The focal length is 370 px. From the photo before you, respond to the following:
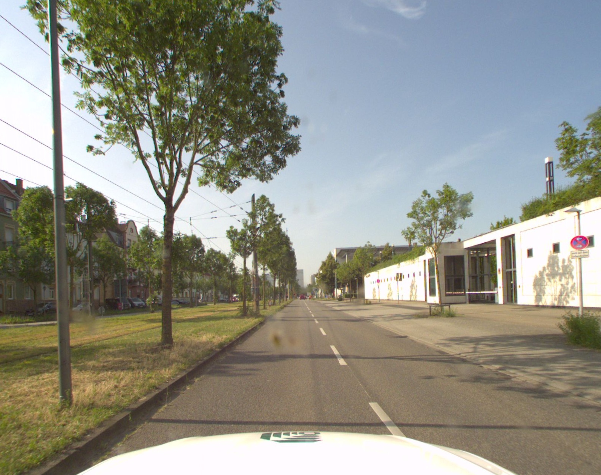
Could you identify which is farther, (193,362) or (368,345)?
(368,345)

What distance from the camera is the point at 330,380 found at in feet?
20.1

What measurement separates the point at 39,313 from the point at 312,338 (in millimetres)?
36799

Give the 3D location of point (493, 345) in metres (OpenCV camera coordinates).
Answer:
(5.18, 2.87, 9.72)

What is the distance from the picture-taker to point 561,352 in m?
8.30

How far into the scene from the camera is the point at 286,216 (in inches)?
890

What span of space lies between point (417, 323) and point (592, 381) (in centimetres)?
1112

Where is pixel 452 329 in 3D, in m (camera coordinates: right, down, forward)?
(5.70, 3.44, 13.64)

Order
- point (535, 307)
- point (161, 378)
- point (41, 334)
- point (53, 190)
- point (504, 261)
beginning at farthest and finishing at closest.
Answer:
point (504, 261)
point (535, 307)
point (41, 334)
point (161, 378)
point (53, 190)

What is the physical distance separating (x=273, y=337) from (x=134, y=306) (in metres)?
44.2

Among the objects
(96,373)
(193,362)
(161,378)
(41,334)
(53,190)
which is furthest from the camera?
(41,334)

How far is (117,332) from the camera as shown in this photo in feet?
46.5

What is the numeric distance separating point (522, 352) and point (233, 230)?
16.6 metres

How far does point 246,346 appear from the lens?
10424 mm

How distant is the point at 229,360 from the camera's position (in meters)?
8.03

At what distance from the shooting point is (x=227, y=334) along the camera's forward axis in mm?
11144

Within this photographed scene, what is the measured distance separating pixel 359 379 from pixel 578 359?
15.8 ft

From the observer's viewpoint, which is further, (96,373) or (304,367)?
(304,367)

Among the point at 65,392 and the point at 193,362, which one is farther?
the point at 193,362

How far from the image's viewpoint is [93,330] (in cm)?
1530

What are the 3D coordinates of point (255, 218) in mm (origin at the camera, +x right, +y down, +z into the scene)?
(-2731, -1050, 22242)

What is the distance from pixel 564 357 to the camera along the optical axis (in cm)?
779

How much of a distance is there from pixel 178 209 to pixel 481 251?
36734 millimetres
